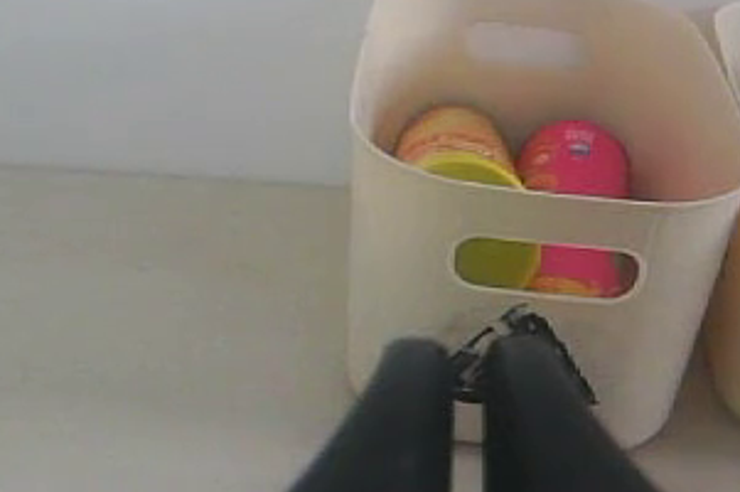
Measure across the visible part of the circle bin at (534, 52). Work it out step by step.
Physical size ~ 15.7 cm
Edge pixels: (353, 162), (726, 243)
Apparent size = sqrt((726 - 353)**2 + (243 - 162)**2) = 382 px
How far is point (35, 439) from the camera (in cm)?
52.4
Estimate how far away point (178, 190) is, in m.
0.717
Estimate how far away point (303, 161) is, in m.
0.735
